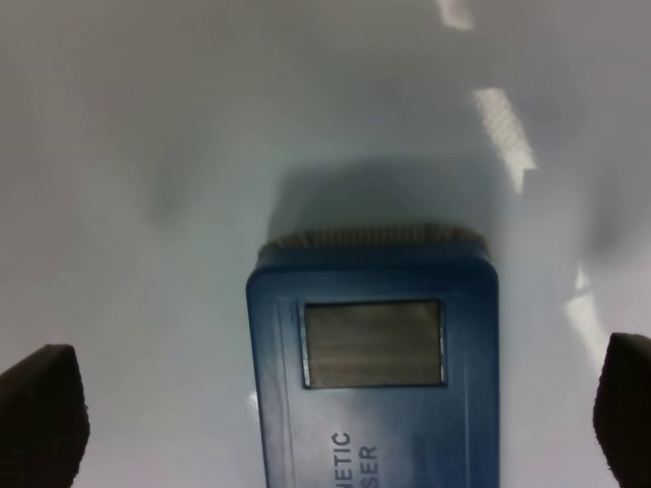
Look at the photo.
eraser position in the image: (x=375, y=356)
